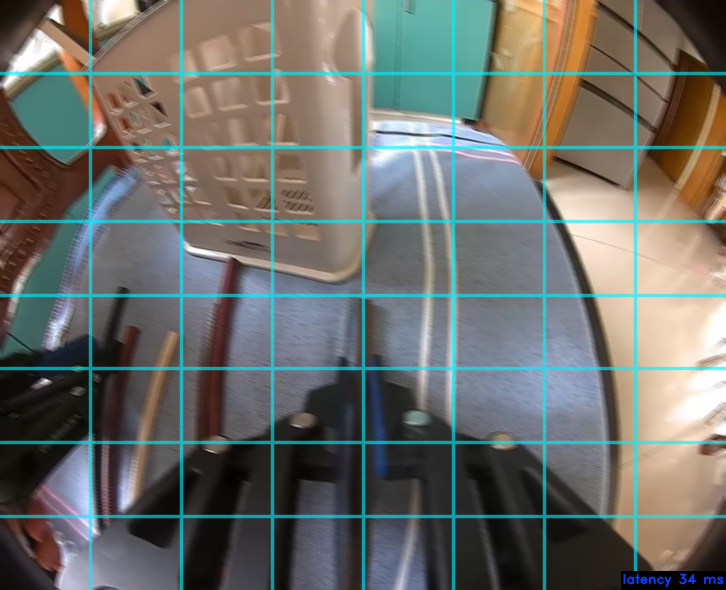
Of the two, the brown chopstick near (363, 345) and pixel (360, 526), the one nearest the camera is pixel (360, 526).
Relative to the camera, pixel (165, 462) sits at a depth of 10.3 cm.
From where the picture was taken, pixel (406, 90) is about 110.5 cm away.
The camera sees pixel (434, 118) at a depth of 122.0 cm.
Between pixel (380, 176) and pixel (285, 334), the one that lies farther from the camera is pixel (380, 176).
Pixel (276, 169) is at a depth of 10.3 cm.
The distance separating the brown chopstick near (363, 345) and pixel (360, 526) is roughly 8.8 cm.
